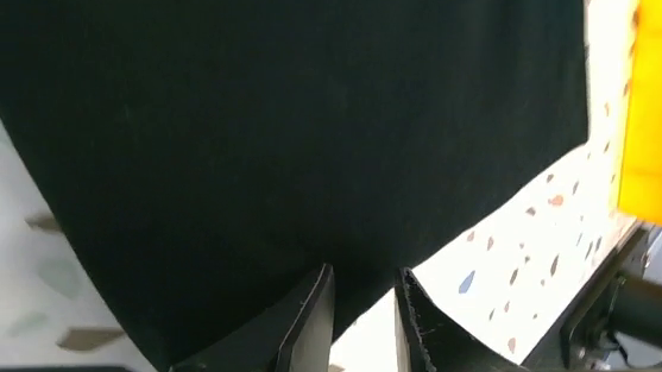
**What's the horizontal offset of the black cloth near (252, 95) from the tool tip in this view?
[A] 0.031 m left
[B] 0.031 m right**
A

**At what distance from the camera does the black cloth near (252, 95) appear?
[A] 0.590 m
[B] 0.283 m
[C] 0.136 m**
C

